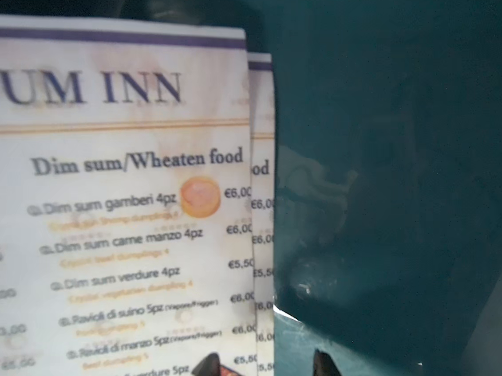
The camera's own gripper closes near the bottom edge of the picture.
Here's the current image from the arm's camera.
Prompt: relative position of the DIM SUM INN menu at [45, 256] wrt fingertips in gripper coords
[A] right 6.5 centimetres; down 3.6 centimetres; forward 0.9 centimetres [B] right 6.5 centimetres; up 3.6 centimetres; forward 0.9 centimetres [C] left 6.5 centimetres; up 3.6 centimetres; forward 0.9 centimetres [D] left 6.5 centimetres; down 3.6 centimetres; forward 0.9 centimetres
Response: C

